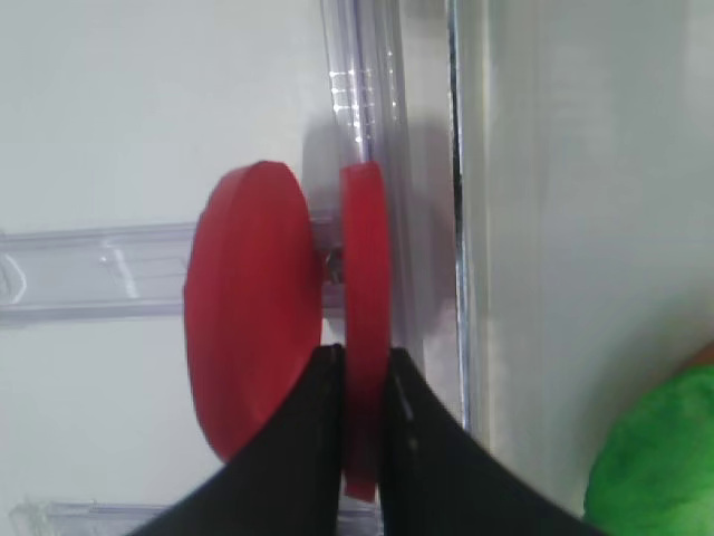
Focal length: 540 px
Q: The surface at (307, 107) is how far from the camera? Answer in cm. Reply in plain English.
A: Roughly 16.8 centimeters.
Q: The surface at (52, 146) is how far from the camera? Answer in cm. Reply in plain English.
A: Roughly 18.4 centimeters.
Q: The surface at (288, 443) is how far from the camera? Answer in cm. Reply in plain English.
A: Roughly 7.9 centimeters.
